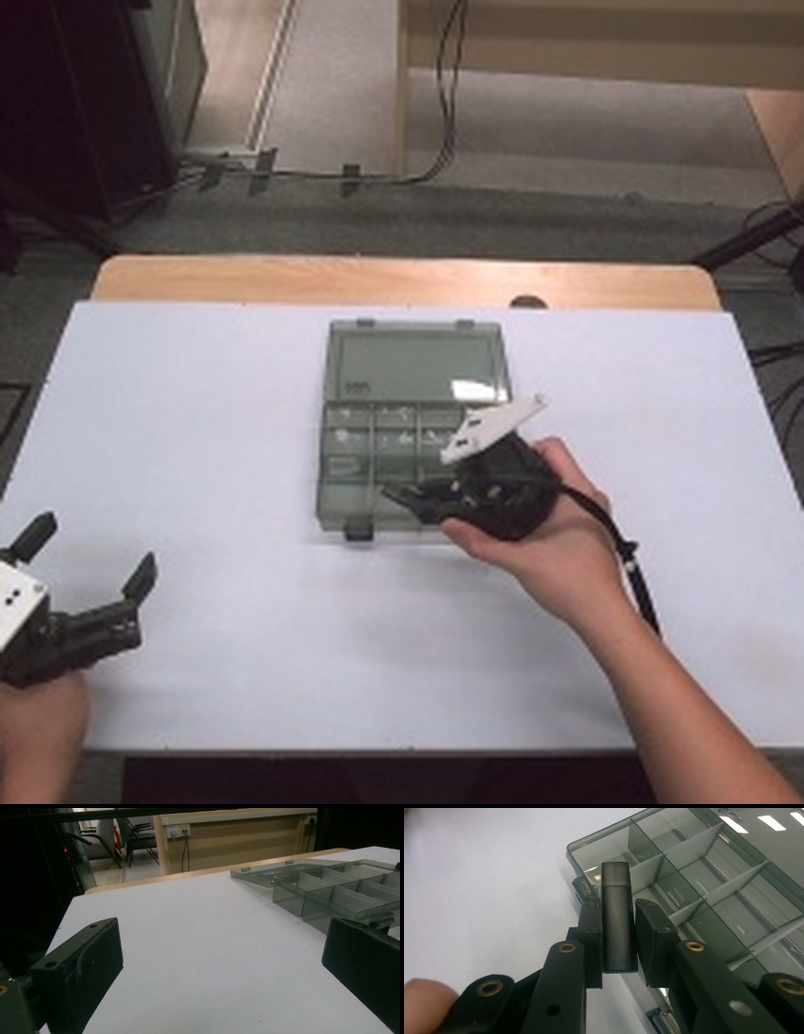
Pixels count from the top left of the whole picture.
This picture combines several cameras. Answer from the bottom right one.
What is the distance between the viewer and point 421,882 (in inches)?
8.54

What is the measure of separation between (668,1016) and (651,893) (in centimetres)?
11.0

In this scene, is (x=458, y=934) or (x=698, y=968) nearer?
(x=698, y=968)

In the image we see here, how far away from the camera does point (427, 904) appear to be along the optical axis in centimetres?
20.6

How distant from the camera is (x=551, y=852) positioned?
223mm

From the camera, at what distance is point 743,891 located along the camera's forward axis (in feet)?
0.621

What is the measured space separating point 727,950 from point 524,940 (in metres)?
0.167

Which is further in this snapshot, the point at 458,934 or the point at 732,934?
the point at 458,934

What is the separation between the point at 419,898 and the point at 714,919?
276 mm

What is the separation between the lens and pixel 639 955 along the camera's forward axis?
0.097m

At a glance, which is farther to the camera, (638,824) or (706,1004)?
(638,824)

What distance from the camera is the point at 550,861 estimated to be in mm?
218

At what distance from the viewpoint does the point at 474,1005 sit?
0.054 meters

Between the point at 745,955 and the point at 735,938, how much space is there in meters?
0.013

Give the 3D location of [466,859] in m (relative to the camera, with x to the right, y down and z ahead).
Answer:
(-0.152, -0.068, 0.226)

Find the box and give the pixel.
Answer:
(706,888)

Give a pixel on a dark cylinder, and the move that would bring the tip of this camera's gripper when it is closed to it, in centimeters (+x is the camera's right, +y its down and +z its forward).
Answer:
[618, 916], offset (-0.1, -0.9, -0.5)

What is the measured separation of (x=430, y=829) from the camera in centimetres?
24.7

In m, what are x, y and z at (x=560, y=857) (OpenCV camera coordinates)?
(-0.047, -0.068, 0.219)
